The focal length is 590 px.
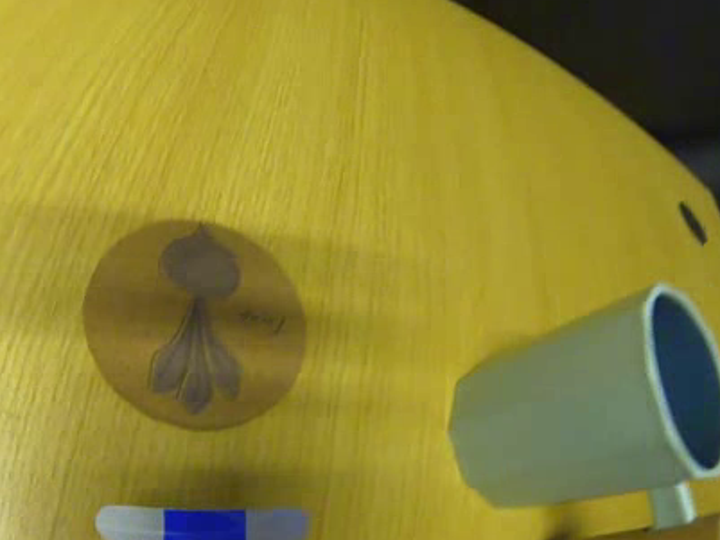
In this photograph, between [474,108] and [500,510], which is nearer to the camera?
[500,510]

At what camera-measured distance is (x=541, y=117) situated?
18.44 inches

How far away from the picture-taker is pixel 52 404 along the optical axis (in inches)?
6.17

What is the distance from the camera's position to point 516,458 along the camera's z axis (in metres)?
0.208

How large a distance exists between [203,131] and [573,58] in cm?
50.8

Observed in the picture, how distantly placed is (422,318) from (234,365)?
9.7 centimetres

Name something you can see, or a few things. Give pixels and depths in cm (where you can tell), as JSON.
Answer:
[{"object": "cup", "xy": [593, 404], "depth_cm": 18.3}, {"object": "coaster", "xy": [194, 323]}]

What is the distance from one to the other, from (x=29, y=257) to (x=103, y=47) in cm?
13.9

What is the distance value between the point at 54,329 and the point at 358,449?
12.2 centimetres

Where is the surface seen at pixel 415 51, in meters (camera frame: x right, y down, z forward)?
(0.049, -0.185, 0.403)

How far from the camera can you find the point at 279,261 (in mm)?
231

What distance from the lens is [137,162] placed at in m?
0.219

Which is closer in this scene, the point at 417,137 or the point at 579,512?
the point at 579,512

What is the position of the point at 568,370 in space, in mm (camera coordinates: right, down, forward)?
(76, 37, 196)

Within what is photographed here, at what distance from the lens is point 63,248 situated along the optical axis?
7.25 inches

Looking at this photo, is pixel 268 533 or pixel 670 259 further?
pixel 670 259

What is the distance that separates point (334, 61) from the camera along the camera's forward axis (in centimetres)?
33.4

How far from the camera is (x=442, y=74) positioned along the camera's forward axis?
1.327 ft
